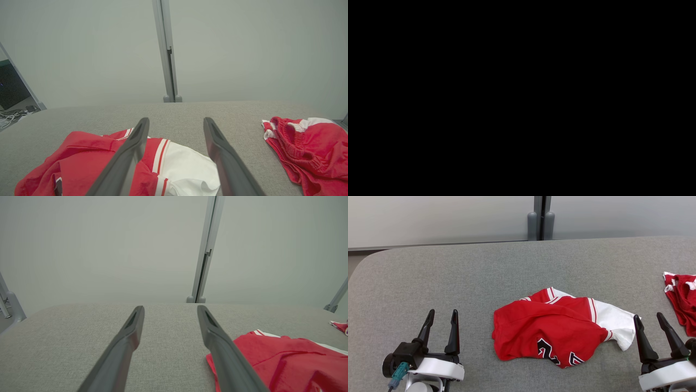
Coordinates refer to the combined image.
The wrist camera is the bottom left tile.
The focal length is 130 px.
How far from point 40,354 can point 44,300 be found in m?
0.69

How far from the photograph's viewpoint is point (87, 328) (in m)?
0.29

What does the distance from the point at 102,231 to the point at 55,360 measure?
0.57 meters

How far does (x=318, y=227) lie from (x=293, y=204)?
0.22 metres

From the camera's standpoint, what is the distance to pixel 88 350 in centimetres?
24.2

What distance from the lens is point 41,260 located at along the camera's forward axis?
616 millimetres

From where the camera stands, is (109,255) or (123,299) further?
(123,299)

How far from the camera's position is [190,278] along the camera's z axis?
2.456 feet

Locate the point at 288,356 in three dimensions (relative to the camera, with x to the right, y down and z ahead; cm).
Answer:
(17.0, 8.5, 19.2)

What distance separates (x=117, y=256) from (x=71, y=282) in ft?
0.96

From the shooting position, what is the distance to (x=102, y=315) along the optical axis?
1.135 ft

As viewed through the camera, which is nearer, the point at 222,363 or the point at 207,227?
the point at 222,363

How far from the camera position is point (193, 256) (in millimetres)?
690

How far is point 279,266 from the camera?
0.76 m

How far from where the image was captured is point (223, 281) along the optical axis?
30.37 inches

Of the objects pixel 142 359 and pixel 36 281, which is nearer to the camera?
pixel 142 359

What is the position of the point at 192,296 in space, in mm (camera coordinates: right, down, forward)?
(112, -22, 808)
